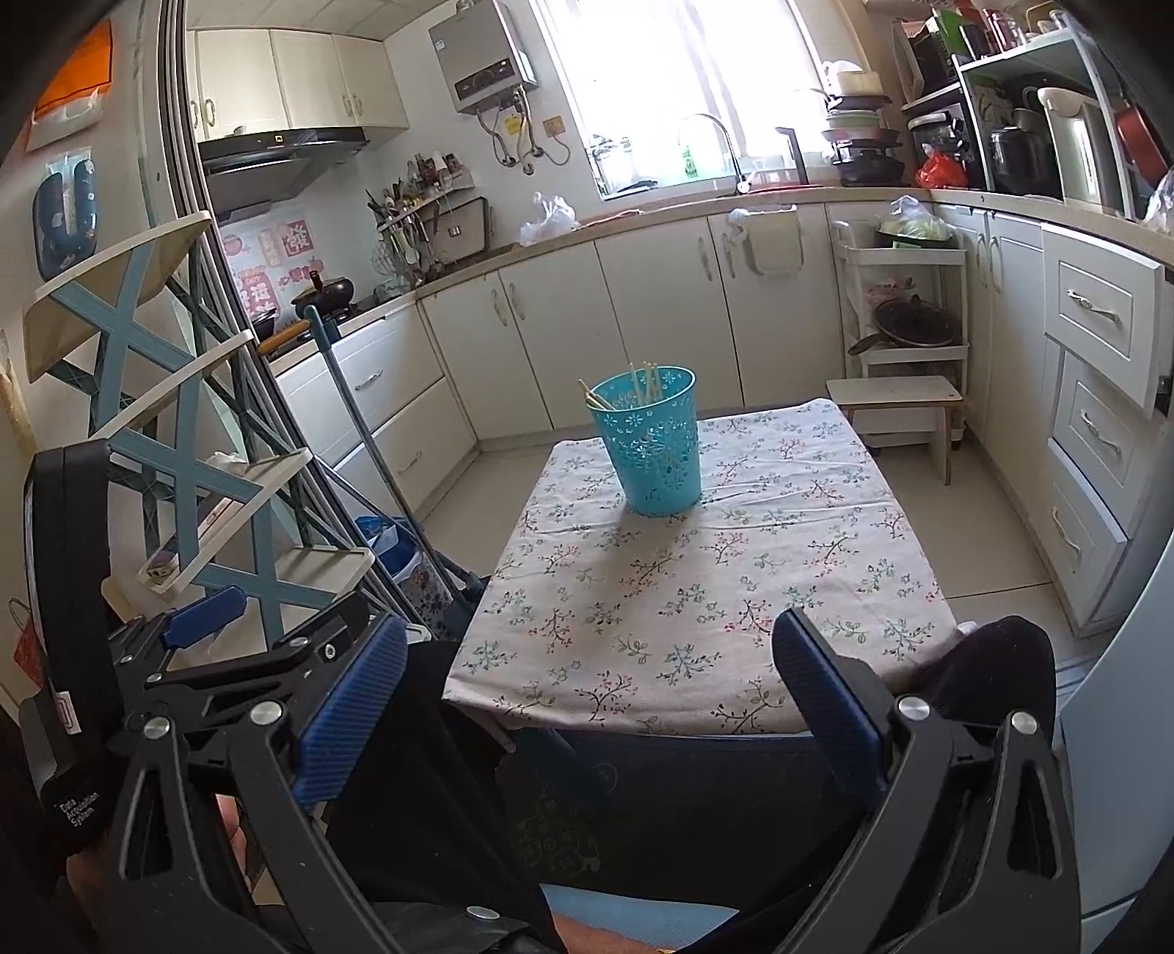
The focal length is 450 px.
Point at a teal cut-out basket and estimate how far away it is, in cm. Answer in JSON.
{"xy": [650, 442], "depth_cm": 51.2}
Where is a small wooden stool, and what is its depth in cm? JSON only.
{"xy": [853, 395], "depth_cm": 101.9}
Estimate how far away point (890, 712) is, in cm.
6.6
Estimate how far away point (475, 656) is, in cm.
45.2
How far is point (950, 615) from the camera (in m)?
0.306
